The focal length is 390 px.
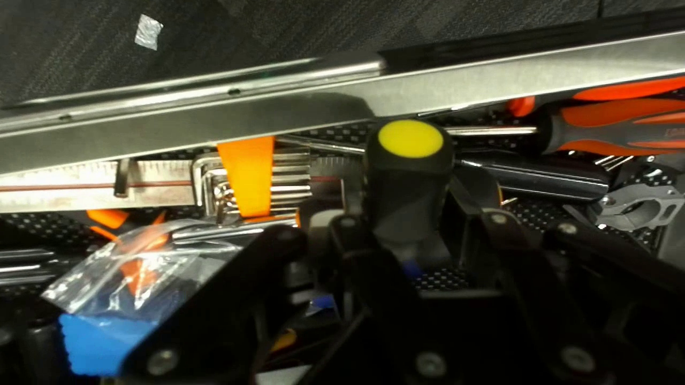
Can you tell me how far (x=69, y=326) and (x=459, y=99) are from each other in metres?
0.253

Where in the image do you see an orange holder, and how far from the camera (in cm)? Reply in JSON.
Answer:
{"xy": [249, 174], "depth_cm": 21.2}

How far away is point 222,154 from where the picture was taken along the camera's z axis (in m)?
0.207

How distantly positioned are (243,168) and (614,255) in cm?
16.7

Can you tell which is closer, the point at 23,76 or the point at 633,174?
the point at 633,174

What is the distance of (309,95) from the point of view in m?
0.162

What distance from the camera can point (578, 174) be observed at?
0.719ft

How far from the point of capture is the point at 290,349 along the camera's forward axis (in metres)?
0.268

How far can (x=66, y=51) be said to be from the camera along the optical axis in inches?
35.52

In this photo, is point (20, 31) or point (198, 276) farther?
point (20, 31)

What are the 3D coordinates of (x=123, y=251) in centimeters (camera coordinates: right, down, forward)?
(-12.3, 3.2, 22.0)

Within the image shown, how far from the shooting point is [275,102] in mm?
163

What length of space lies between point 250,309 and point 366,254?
31 millimetres

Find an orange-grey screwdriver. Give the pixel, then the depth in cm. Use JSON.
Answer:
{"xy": [615, 125], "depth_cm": 20.6}

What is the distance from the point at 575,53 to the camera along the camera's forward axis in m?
0.161

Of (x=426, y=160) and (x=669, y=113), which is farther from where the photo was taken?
(x=669, y=113)

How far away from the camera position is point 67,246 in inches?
9.02

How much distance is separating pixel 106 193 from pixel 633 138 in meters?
0.279

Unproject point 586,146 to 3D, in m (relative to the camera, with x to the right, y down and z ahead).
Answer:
(0.132, -0.026, 0.215)
